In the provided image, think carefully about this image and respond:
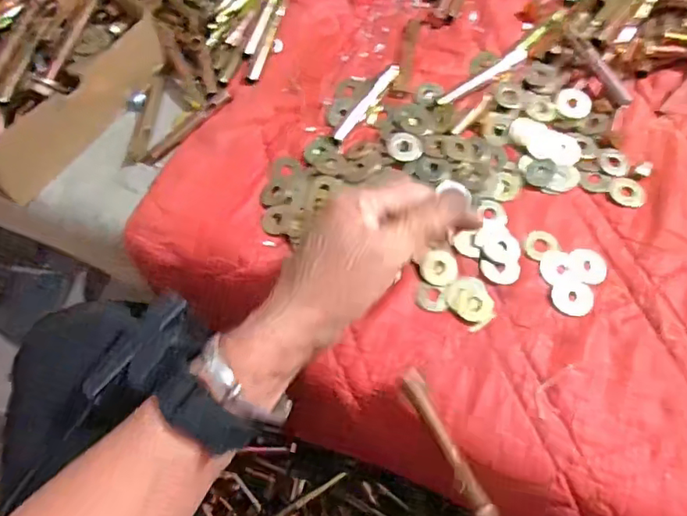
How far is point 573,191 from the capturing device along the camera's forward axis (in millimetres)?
427

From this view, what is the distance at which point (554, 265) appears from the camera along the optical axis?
40.0 cm

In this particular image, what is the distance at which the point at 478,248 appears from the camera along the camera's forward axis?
405 millimetres

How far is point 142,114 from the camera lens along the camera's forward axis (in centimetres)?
49.3

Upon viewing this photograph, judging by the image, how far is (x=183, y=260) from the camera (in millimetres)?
416

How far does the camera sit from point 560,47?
474mm

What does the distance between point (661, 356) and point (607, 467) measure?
8.3 cm

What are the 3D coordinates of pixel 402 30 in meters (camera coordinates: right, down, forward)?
(0.053, -0.205, 0.507)

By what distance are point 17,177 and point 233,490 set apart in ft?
1.32

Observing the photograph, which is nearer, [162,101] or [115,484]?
[115,484]

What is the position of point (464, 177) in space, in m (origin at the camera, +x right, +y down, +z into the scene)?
(0.092, -0.061, 0.432)

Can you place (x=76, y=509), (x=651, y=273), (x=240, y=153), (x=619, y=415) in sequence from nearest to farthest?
(x=76, y=509) → (x=619, y=415) → (x=651, y=273) → (x=240, y=153)

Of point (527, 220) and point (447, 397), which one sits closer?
point (447, 397)

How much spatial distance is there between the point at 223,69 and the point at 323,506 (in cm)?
41.2

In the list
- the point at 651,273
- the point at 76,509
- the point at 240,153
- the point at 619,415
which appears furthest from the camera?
the point at 240,153

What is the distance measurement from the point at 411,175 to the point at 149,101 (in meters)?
0.24

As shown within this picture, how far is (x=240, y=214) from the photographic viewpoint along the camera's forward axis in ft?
1.42

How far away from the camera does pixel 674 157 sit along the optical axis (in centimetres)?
43.8

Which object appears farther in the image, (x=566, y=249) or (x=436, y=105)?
(x=436, y=105)

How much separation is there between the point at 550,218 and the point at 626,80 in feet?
0.50

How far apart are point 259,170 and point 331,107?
85 millimetres

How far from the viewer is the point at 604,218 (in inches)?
16.35

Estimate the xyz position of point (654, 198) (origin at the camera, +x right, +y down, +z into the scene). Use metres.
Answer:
(0.231, -0.044, 0.420)
